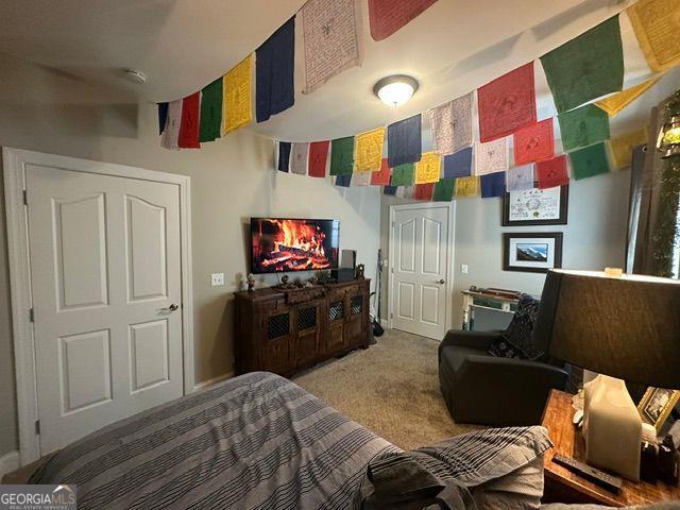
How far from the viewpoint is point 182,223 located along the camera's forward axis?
242 cm

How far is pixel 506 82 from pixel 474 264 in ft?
8.50

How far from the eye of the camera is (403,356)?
3512 mm

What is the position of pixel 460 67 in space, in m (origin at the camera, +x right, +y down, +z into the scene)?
(0.76, -1.18, 1.77)

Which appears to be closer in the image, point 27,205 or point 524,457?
point 524,457

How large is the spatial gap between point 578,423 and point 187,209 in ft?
9.41

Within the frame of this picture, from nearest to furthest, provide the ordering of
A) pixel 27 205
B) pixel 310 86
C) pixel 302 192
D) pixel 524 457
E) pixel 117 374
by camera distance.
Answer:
pixel 524 457, pixel 310 86, pixel 27 205, pixel 117 374, pixel 302 192

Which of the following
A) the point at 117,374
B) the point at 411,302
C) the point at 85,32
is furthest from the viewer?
the point at 411,302

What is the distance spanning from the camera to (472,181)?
11.1 ft

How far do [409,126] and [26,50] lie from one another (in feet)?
7.84

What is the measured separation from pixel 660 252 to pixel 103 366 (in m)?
3.55

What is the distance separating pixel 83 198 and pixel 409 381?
3.16 metres

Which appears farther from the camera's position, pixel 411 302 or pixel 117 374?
pixel 411 302

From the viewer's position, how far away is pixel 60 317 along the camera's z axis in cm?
189

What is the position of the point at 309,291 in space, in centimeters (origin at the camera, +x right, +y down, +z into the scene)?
(-32, 39, 296)

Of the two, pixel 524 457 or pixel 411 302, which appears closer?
pixel 524 457

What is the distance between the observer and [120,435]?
1210mm

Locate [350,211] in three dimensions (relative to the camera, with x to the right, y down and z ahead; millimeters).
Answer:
(146, -622, 4059)

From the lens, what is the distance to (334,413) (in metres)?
1.43

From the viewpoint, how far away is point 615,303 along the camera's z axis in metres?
0.80

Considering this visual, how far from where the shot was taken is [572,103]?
131 cm

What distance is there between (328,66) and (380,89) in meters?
1.05

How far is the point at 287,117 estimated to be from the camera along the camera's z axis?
2.49 meters
